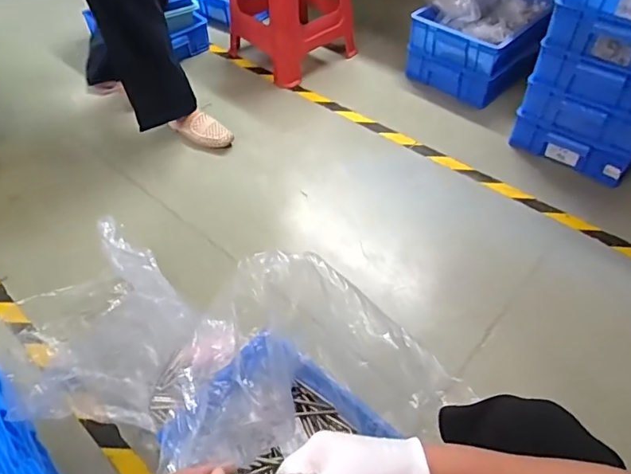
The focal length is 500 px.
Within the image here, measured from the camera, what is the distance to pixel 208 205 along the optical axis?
1.27 meters

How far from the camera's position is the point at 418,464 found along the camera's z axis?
0.37 m

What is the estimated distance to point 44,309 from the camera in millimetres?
1011

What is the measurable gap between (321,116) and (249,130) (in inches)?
8.77

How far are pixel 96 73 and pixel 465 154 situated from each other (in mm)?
1090

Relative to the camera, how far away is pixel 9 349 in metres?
0.95

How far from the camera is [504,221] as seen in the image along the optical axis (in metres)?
1.25

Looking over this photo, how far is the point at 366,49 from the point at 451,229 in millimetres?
1184

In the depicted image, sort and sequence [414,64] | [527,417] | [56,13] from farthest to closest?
[56,13], [414,64], [527,417]

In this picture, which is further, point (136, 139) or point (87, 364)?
point (136, 139)

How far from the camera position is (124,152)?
139.5cm

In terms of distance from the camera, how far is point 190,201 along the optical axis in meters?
1.28

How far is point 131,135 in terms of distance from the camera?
1.43m

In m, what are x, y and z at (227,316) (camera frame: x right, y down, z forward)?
(-0.129, 0.115, 0.728)

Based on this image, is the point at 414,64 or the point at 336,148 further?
the point at 414,64

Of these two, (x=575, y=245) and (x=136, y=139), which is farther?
(x=136, y=139)

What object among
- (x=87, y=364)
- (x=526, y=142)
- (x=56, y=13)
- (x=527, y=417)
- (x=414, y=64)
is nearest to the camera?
(x=527, y=417)

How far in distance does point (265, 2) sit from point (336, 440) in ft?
4.67

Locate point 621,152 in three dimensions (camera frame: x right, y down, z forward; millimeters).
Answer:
(720, -202, 1198)

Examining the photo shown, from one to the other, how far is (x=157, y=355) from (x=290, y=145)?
681 mm

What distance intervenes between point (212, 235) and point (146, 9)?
0.55m

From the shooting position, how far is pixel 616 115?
3.796 ft

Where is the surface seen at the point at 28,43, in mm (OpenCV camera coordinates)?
(-1105, -743, 1811)
